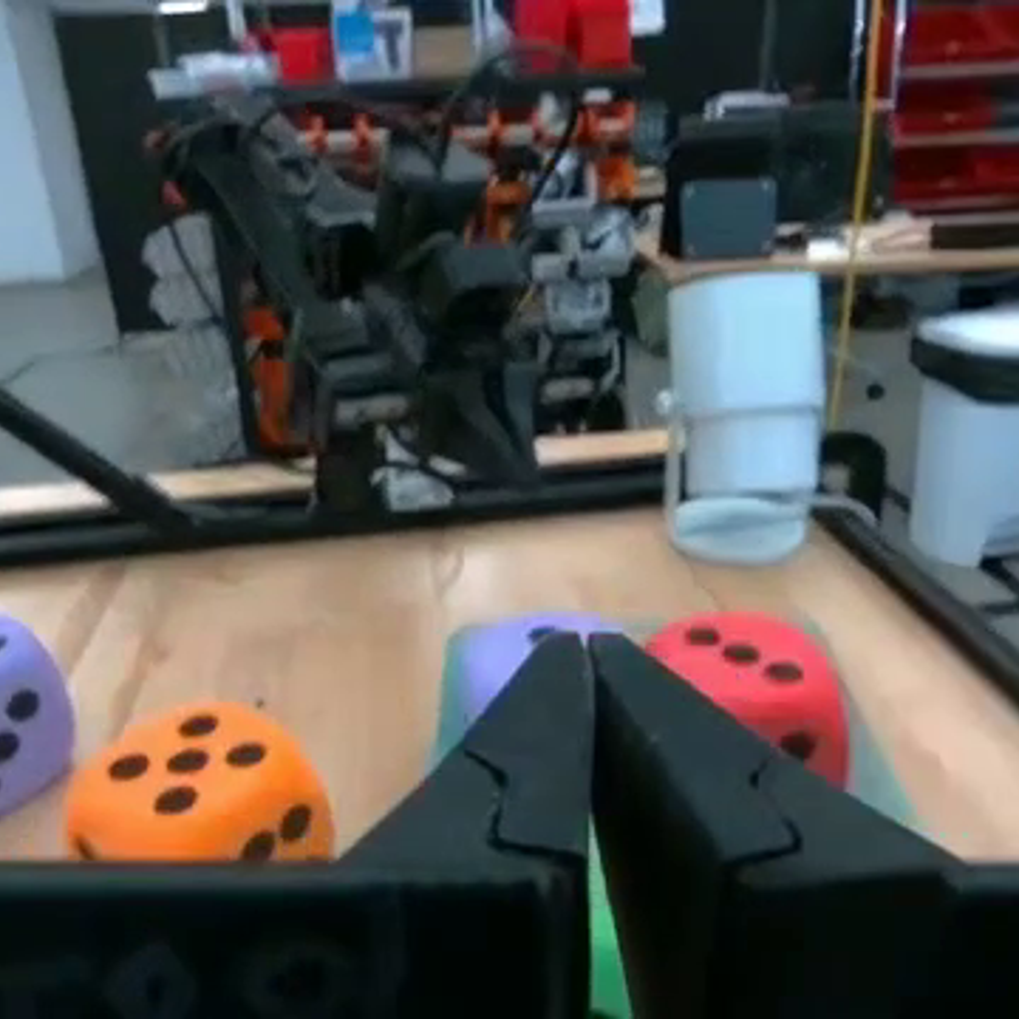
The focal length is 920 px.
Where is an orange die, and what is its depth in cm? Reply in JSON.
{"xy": [199, 791], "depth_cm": 34.9}
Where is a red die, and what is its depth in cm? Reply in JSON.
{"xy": [754, 663], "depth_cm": 40.4}
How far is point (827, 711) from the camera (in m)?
0.382
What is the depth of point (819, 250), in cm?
227.3
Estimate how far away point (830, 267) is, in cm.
218.3
